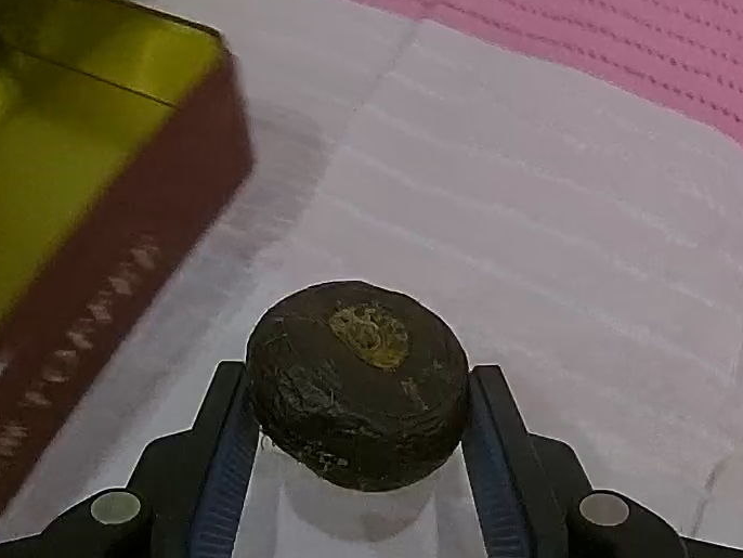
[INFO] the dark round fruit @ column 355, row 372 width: 1.4 inches
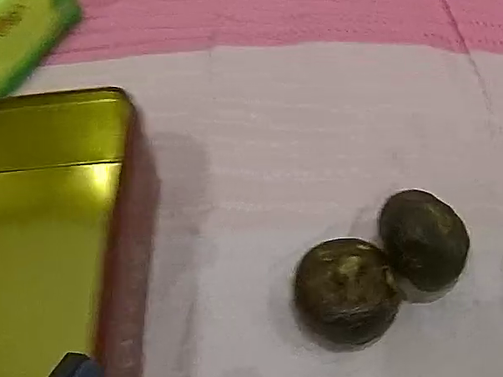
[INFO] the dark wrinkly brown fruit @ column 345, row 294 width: 1.4 inches
